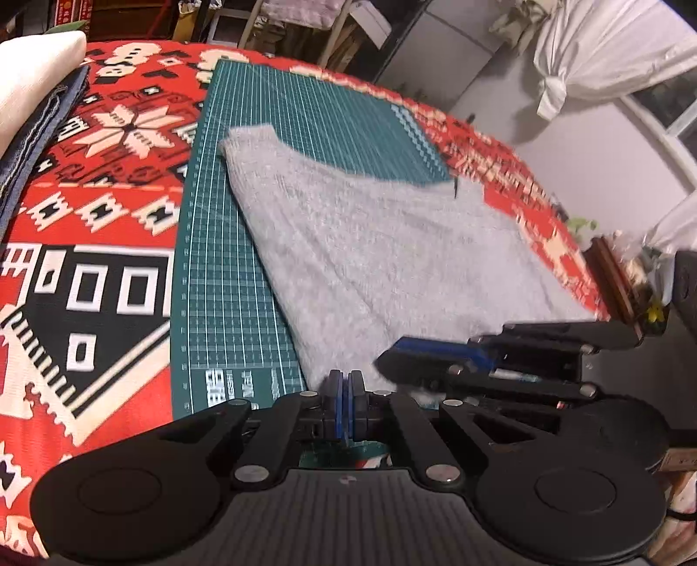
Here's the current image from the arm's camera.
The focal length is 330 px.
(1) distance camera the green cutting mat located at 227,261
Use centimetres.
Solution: 18.3
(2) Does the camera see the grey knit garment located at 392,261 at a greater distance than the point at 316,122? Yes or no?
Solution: no
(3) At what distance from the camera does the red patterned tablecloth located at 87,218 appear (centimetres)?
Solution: 15.0
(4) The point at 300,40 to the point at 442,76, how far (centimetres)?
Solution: 75.3
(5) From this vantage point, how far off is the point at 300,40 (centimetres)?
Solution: 113.2
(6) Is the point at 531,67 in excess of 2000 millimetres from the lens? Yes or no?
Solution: no
